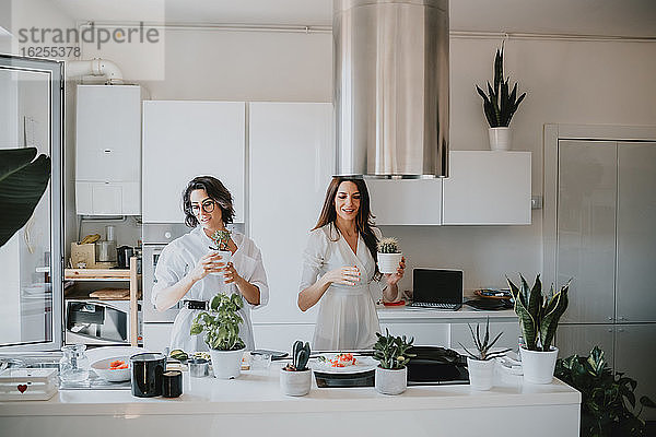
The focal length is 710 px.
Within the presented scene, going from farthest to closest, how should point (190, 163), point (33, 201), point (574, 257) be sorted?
point (574, 257)
point (190, 163)
point (33, 201)

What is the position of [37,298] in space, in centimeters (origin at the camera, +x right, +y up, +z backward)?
(-162, -45, -395)

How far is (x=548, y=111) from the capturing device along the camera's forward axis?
4699 millimetres

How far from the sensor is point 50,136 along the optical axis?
13.3 ft

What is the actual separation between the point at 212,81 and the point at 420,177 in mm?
2424

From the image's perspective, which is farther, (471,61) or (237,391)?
(471,61)

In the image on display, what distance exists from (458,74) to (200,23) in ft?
5.56

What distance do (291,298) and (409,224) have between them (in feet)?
2.74

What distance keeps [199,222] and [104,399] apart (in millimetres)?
1197

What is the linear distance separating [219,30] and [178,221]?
1.33 meters

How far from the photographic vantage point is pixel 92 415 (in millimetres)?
2166

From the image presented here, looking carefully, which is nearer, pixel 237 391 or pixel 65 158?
pixel 237 391

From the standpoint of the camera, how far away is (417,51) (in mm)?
2346

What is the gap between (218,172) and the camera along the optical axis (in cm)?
402

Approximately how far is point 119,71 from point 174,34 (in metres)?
0.44

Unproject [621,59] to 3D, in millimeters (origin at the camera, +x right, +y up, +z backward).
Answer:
(1976, 1071, -4750)

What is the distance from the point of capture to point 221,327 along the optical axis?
2391 mm

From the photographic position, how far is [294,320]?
4.09 metres

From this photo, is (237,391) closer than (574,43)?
Yes

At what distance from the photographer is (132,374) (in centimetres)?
222

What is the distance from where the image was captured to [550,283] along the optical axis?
15.4 feet

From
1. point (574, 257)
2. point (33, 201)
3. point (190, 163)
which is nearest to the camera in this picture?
point (33, 201)

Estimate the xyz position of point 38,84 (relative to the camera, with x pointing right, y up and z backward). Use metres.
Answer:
(-1.59, 0.74, -3.88)
